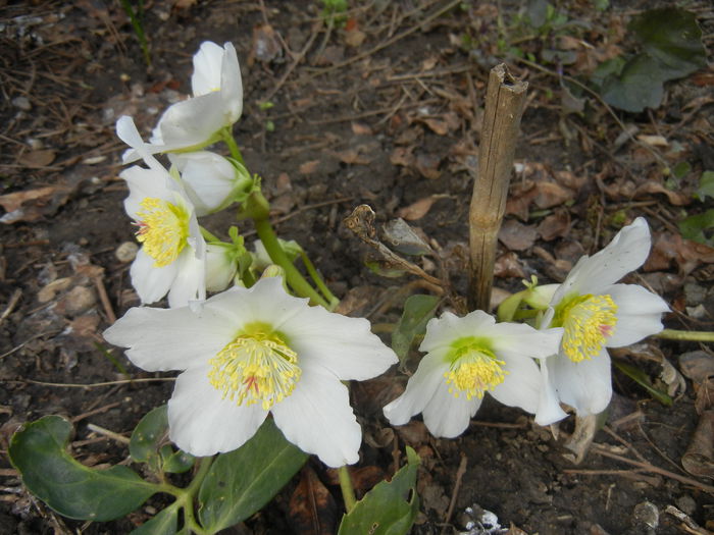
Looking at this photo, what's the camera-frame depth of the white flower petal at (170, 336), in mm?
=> 208 mm
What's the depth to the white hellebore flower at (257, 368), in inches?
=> 8.4 in
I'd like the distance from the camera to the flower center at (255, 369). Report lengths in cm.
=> 21.3 cm
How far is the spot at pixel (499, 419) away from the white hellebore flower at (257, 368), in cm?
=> 9.3 cm
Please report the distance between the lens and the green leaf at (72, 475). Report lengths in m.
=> 0.228 m
